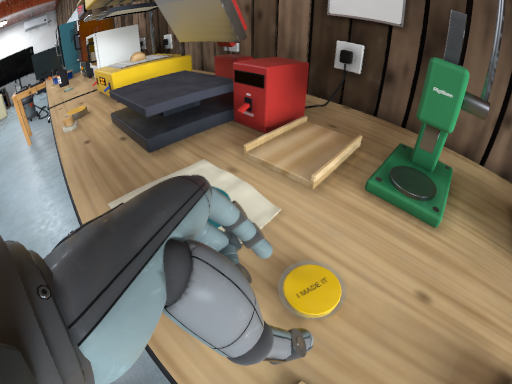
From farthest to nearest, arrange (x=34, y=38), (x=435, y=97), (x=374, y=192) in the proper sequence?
(x=34, y=38), (x=374, y=192), (x=435, y=97)

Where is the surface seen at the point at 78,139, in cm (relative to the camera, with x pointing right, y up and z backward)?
(-44.9, 13.3, -51.2)

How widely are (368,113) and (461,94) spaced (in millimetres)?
456

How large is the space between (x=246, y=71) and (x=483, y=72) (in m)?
0.556

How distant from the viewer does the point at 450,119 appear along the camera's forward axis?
0.237 m

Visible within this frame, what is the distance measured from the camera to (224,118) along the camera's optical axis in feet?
1.764

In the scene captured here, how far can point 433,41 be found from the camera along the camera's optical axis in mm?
418

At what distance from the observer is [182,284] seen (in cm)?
8.0

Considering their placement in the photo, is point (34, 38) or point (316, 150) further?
point (34, 38)

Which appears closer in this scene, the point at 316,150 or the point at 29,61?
the point at 316,150

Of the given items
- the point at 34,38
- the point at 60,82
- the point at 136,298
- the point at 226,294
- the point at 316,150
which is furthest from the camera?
the point at 34,38

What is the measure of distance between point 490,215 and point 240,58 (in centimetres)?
66.3

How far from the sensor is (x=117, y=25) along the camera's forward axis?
1591mm

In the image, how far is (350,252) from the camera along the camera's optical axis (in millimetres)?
268

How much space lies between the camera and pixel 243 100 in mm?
500

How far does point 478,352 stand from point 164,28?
5.472 feet

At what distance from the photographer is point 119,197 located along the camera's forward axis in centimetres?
33.9

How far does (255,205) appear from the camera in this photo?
13.00 inches

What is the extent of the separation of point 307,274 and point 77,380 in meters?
0.225

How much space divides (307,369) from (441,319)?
0.508ft

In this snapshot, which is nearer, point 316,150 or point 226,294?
point 226,294

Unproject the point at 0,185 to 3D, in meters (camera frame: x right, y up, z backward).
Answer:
(-2.790, 0.071, -1.704)

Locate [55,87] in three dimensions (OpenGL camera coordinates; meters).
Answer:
(-1.387, 0.723, -1.230)
